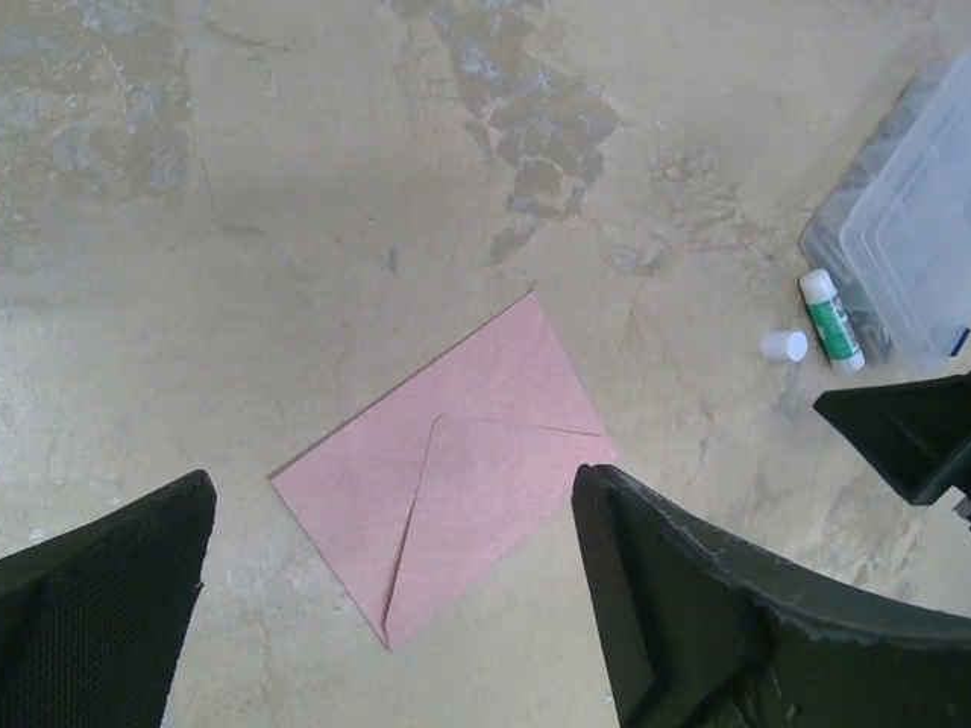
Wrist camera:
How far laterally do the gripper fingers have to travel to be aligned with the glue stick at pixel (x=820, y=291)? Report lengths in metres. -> 0.261 right
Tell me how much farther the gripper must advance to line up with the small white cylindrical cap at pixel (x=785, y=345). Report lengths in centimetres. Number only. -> 20.4
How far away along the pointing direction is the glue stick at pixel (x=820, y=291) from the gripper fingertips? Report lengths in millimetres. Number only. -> 242
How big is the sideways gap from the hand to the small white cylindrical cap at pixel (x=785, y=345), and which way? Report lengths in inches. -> 9.0 right
